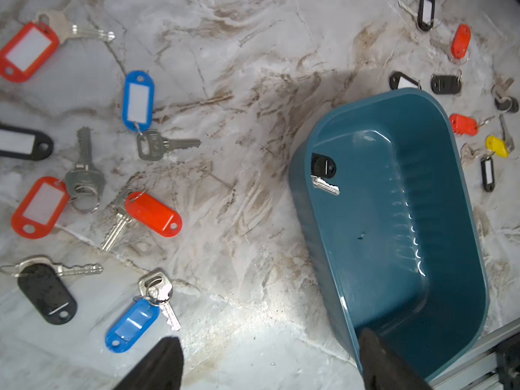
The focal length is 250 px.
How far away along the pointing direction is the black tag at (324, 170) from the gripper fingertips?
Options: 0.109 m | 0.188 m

0.188 m

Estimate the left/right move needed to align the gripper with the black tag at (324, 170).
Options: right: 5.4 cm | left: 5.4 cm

right: 5.4 cm

